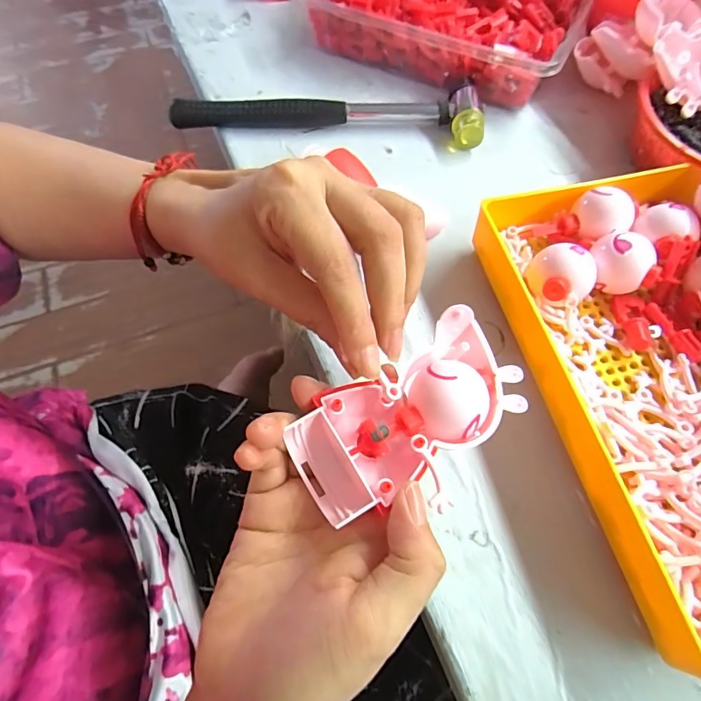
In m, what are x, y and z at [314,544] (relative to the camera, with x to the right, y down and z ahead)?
(-0.015, 0.081, 0.190)

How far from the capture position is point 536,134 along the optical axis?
35.8cm

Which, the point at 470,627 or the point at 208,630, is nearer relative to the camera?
the point at 208,630

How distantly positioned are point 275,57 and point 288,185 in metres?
0.307

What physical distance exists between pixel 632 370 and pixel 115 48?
2107mm

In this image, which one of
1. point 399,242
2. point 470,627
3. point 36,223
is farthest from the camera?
point 36,223

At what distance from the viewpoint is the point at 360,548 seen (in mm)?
176

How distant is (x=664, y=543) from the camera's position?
7.90 inches

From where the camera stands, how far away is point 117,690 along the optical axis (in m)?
0.226

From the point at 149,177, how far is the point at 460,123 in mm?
225

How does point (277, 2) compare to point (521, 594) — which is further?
point (277, 2)

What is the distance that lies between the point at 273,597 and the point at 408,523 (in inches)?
2.50

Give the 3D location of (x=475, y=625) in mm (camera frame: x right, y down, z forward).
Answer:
(56, 124, 205)

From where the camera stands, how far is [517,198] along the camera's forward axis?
27.2 centimetres

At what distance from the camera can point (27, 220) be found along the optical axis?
0.928 ft

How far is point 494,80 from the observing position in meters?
0.353

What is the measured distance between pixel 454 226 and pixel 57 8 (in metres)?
2.487

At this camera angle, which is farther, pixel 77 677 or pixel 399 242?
pixel 77 677

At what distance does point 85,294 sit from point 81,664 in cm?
115.6

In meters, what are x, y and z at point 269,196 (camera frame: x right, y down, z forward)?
(-0.032, -0.061, 0.179)

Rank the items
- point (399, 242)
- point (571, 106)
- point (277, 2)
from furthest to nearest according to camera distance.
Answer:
point (277, 2)
point (571, 106)
point (399, 242)

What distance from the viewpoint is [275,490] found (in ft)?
0.653

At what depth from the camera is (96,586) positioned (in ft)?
0.777
